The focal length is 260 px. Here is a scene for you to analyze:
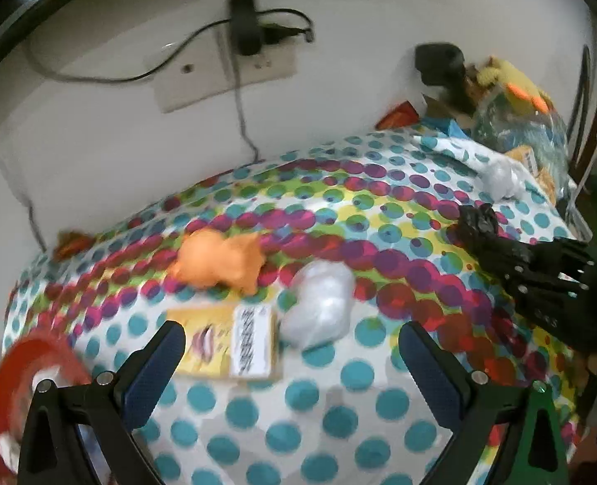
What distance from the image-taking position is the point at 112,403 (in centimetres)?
4.8

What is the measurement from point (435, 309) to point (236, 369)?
0.524 ft

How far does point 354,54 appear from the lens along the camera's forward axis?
0.279 meters

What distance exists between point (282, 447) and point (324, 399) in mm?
46

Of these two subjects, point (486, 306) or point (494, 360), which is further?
point (486, 306)

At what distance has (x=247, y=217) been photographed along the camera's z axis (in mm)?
277

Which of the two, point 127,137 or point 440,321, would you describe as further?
point 127,137

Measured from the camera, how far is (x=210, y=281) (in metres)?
0.200

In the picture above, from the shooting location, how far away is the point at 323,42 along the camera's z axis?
255mm

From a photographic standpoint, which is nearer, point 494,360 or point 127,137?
point 494,360

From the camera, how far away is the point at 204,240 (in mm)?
202

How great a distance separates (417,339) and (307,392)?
4.12 inches

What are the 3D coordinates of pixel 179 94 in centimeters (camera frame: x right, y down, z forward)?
(-13.6, -17.3, 23.5)

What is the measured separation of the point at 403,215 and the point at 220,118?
0.805 feet

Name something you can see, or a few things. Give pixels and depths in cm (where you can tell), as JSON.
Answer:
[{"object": "crumpled white plastic wad", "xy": [322, 304], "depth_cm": 16.3}, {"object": "barcode label", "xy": [252, 342], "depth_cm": 15.6}, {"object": "round red tray", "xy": [24, 366]}, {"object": "orange soft toy animal", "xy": [221, 265], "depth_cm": 19.1}]

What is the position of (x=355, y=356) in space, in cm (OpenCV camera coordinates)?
(4.2, 8.3, 17.0)

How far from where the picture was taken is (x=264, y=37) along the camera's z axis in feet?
0.715

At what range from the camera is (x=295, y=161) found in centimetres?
33.8
